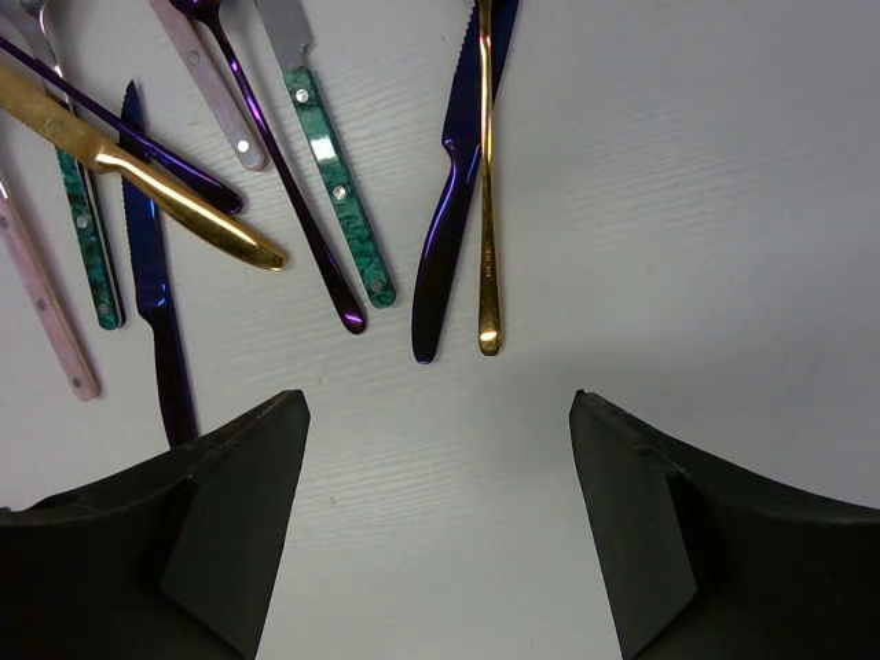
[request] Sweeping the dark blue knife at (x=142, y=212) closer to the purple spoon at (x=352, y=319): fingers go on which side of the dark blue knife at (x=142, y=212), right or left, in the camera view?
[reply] left
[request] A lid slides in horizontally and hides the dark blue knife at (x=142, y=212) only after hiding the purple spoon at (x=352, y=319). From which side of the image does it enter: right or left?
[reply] right
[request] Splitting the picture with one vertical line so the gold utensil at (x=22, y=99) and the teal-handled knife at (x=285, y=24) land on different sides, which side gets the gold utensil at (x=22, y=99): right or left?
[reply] left
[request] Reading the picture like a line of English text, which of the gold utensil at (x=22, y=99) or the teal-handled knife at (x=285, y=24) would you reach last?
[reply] the teal-handled knife
